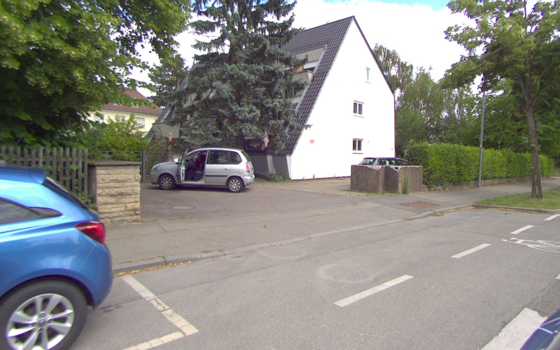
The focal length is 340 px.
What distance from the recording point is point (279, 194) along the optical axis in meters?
12.1

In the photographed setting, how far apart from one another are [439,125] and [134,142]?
99.6 ft

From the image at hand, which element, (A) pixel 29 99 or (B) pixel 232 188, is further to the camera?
(B) pixel 232 188

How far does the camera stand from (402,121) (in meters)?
34.3

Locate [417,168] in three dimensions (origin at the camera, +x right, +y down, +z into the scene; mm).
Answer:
(5814, -287, 14264)

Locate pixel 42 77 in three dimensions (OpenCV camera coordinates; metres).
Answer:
(-3.87, -1.53, 5.40)

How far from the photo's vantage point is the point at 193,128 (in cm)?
1587

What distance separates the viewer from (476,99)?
3518cm

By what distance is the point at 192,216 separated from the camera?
25.1 ft

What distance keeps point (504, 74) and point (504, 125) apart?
17600 millimetres

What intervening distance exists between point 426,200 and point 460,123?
26978 mm

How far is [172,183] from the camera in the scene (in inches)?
496

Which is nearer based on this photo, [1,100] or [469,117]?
[1,100]

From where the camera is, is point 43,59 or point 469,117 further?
point 469,117

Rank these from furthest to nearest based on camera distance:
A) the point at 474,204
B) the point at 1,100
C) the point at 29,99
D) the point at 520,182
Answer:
1. the point at 520,182
2. the point at 474,204
3. the point at 29,99
4. the point at 1,100

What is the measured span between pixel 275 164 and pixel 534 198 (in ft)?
41.0

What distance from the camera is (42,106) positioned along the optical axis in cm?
666

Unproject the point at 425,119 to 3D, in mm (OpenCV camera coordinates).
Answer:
(14488, -5294, 33431)

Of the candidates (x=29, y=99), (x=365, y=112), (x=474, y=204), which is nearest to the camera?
(x=29, y=99)

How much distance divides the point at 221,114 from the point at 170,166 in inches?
159

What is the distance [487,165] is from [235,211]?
16.8 meters

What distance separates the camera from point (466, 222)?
860 centimetres

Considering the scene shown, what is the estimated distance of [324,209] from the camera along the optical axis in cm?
971
